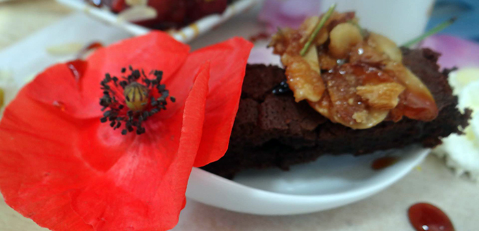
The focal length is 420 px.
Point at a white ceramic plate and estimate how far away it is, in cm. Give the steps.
Position in the image: (303, 183)
Edges: (188, 197), (428, 152)
Size in pixels = sqrt((428 - 188)^2 + (197 - 152)^2) = 244 px
Real size: about 7.7 cm
Depth = focal length * real size / size in pixels = 420 * 7.7 / 244 = 13.3 cm
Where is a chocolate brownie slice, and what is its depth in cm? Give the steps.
Position in the image: (318, 134)
Edges: (203, 167), (468, 110)
Size in pixels = sqrt((468 - 203)^2 + (167 - 110)^2) = 271 px
Real size: about 8.2 cm
Depth = focal length * real size / size in pixels = 420 * 8.2 / 271 = 12.7 cm
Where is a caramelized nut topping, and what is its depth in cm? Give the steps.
Position in the image: (352, 74)
Edges: (274, 37), (436, 115)
Size in pixels = sqrt((436 - 274)^2 + (115 - 37)^2) = 180 px
Real size: about 5.2 cm
Depth = focal length * real size / size in pixels = 420 * 5.2 / 180 = 12.1 cm
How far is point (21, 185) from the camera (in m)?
0.10
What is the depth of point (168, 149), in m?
0.11
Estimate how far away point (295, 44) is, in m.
0.13
